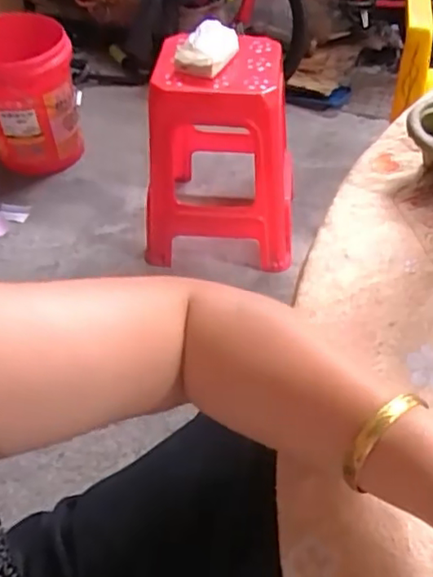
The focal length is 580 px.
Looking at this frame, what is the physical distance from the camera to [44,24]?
1.475 meters

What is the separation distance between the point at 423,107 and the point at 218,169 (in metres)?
1.217

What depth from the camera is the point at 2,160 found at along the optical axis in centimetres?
168.4

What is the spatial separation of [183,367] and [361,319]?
0.129 meters

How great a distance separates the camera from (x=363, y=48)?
6.791 feet

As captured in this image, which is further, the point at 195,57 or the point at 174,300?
the point at 195,57

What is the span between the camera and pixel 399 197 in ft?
1.546

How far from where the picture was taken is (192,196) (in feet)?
5.422

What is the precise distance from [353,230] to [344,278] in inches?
2.00

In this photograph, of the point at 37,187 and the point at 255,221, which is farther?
the point at 37,187

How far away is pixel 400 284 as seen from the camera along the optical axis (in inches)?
16.07

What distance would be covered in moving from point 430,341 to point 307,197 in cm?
121.4

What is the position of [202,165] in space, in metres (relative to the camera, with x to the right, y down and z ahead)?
(-0.035, -0.346, 1.656)

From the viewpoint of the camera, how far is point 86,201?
1.612 metres

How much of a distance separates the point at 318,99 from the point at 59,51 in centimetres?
80.6

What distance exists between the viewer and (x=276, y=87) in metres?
1.218

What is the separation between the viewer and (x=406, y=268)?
0.418 m

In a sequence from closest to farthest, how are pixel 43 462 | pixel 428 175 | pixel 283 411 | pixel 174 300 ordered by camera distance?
pixel 283 411 → pixel 174 300 → pixel 428 175 → pixel 43 462

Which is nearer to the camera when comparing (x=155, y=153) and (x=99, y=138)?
(x=155, y=153)

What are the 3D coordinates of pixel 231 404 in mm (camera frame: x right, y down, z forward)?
(9, 66, 328)

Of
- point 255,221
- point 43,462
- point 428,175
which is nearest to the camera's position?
point 428,175

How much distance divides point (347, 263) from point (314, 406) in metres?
0.167

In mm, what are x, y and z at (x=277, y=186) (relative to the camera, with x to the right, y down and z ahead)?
(137, -224, 1281)
